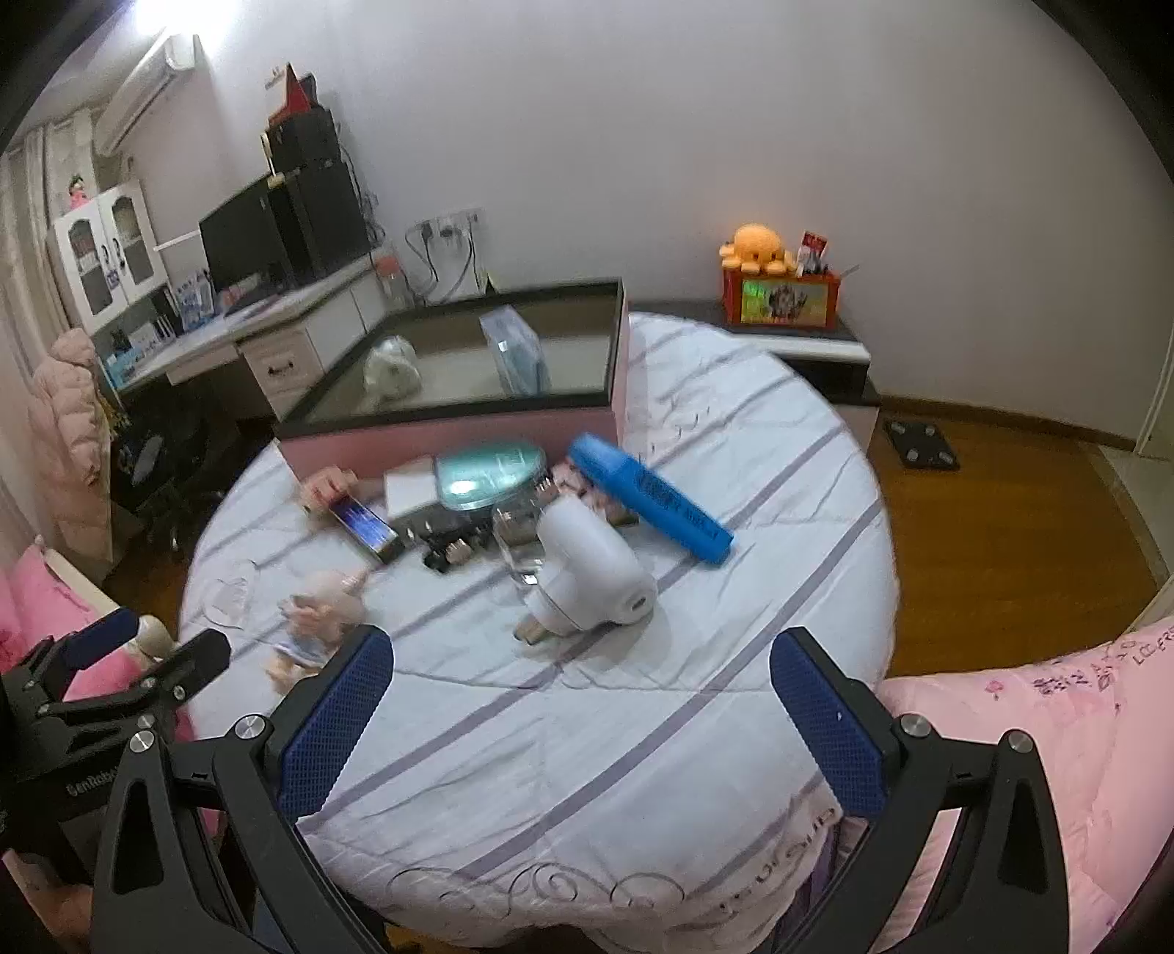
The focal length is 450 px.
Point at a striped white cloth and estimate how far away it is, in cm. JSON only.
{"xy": [625, 783], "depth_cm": 15.8}
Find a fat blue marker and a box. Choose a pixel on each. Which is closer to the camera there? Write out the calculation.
Fat blue marker: at (605, 465), depth ≈ 24.7 cm
Box: at (756, 299), depth ≈ 108.9 cm
Comparison: 24.7 < 108.9
Closer to the camera: fat blue marker
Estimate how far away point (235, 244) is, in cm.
114.2
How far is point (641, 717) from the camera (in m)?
0.178
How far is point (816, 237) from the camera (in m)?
1.061
